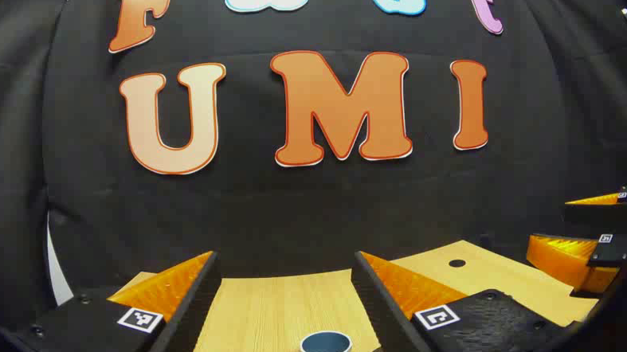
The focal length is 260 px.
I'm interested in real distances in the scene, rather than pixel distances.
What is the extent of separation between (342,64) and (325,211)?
384 millimetres

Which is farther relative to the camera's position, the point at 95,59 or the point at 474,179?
the point at 474,179

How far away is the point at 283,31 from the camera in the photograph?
0.480m

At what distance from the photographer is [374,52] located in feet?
1.699

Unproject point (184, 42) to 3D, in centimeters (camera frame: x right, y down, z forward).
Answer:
(-29.2, -34.3, 45.3)

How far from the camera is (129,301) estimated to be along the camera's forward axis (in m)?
0.075

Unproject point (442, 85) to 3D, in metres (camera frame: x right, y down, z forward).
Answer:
(0.345, -0.250, 0.565)

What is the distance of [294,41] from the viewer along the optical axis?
48.9 cm

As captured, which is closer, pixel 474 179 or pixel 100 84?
pixel 100 84

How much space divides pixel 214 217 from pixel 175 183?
12.9cm

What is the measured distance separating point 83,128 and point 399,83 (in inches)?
32.51

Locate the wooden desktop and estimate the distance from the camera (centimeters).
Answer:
[252,330], 40.3 centimeters

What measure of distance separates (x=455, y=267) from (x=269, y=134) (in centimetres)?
57.9

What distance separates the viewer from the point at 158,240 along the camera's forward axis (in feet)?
1.821

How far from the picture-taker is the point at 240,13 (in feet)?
1.488

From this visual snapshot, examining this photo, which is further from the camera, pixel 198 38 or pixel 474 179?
pixel 474 179

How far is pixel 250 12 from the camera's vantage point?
0.456 m

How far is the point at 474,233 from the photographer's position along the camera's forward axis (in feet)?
2.263
